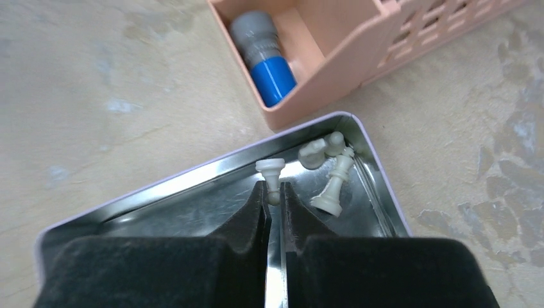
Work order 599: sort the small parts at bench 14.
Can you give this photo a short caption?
A black gripper holds a small white piece over a metal tray, beside a pink container.
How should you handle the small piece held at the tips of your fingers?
Keep a gentle, steady grip so that it doesn't slip out or tip over.
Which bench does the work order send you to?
The work order sends me to bench 14.
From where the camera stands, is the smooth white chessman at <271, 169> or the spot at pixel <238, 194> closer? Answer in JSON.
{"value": "smooth white chessman at <271, 169>"}
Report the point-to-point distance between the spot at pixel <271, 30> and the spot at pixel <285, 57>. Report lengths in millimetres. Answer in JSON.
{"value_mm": 29}
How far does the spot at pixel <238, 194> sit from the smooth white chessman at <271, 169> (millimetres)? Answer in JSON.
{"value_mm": 66}
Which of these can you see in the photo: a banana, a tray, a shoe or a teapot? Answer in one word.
Tray
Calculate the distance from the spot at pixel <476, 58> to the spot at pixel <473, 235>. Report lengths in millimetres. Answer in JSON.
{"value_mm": 127}
